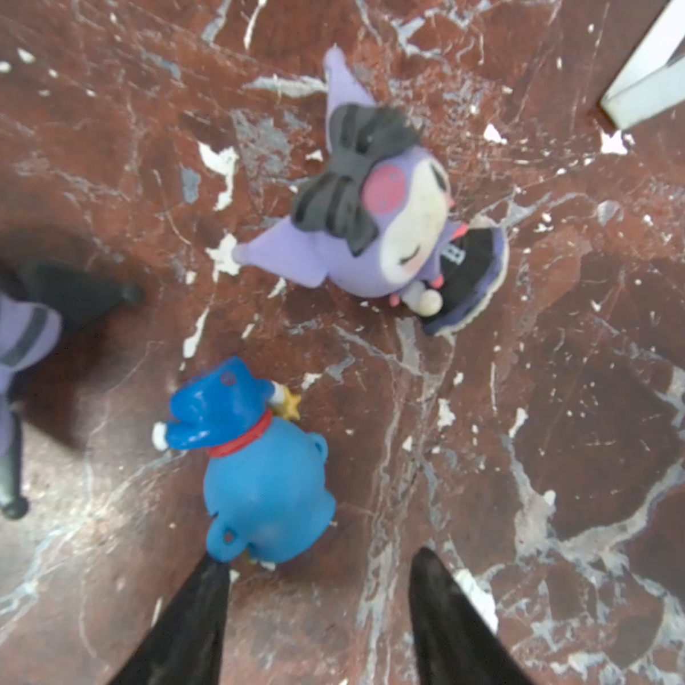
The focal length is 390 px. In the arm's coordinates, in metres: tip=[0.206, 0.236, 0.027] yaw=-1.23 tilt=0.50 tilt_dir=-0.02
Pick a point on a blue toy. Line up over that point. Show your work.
Blue toy: at (269, 500)
Spot straight below the gripper: (310, 565)
Gap right in the picture ~ -0.010 m
Gap up in the picture ~ 0.017 m
Picture right, in the arm's axes = (cos(yaw), sin(yaw)) = (cos(-1.23), sin(-1.23)) = (0.334, -0.942)
Picture up, in the arm's axes = (-sin(yaw), cos(yaw)) = (0.942, 0.334)
Move = gap right * picture right + gap up * picture up = -0.010 * (0.334, -0.942) + 0.017 * (0.942, 0.334) = (0.013, 0.015) m
Goal = tip + move = (0.206, 0.236) + (0.013, 0.015) = (0.219, 0.251) m
Distance to move = sqrt(0.013**2 + 0.015**2) = 0.01985 m
Lined up before the move (within 0.02 m)? 0.01985 < 0.02, so yes
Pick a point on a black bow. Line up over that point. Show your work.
Black bow: at (372, 134)
Spot straight below the gripper: (310, 565)
Gap right in the picture ~ 0.010 m
Gap up in the picture ~ 0.092 m
Picture right, in the arm's axes = (cos(yaw), sin(yaw)) = (cos(-1.23), sin(-1.23)) = (0.334, -0.942)
Picture up, in the arm's axes = (-sin(yaw), cos(yaw)) = (0.942, 0.334)
Move = gap right * picture right + gap up * picture up = 0.010 * (0.334, -0.942) + 0.092 * (0.942, 0.334) = (0.090, 0.021) m
Goal = tip + move = (0.206, 0.236) + (0.090, 0.021) = (0.296, 0.257) m
Distance to move = sqrt(0.090**2 + 0.021**2) = 0.092 m
Lined up before the move (within 0.02 m)? 0.092 >= 0.02, so no
